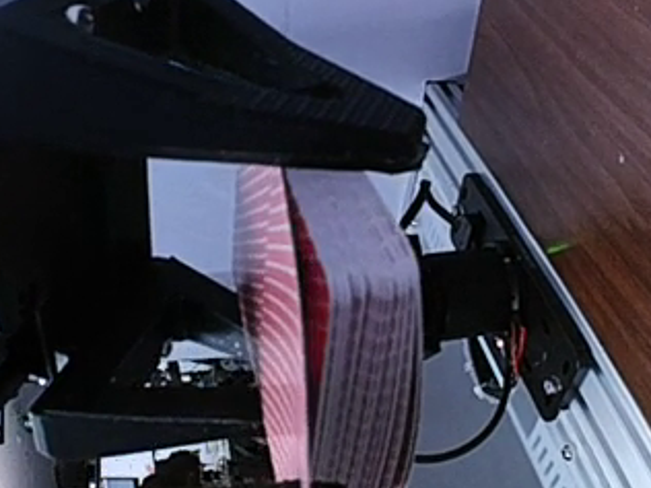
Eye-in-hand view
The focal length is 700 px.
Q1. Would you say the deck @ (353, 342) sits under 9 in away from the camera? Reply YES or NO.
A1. YES.

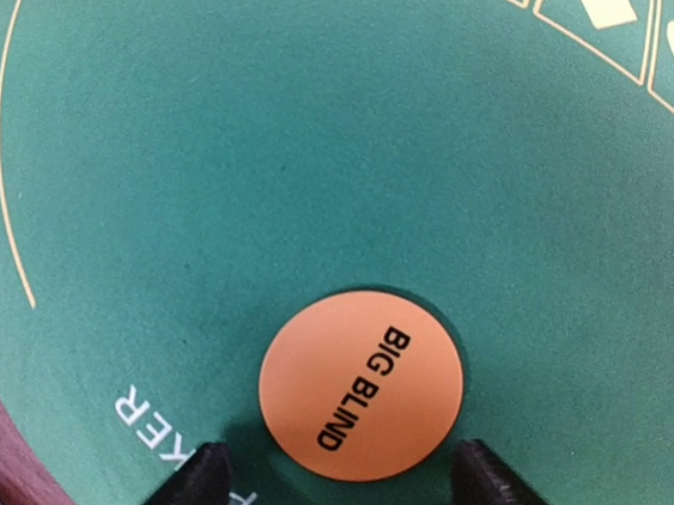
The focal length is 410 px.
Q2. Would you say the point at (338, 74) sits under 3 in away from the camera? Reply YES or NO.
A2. NO.

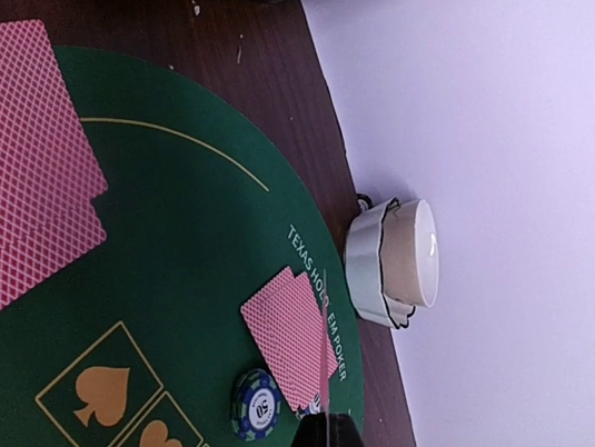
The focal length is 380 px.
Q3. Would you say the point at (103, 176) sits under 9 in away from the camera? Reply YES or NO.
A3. YES.

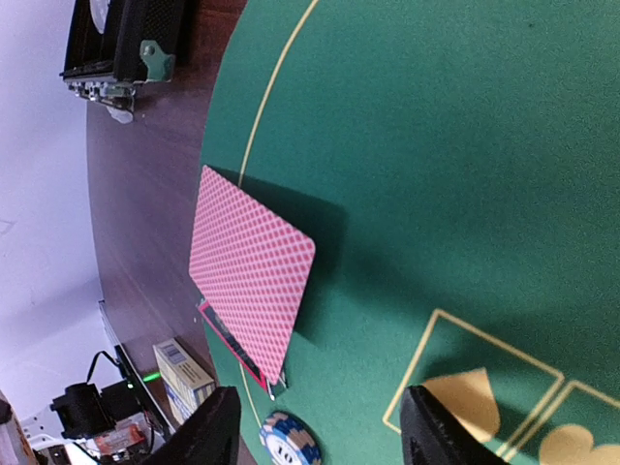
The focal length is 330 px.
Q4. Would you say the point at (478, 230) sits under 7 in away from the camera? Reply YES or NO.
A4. YES.

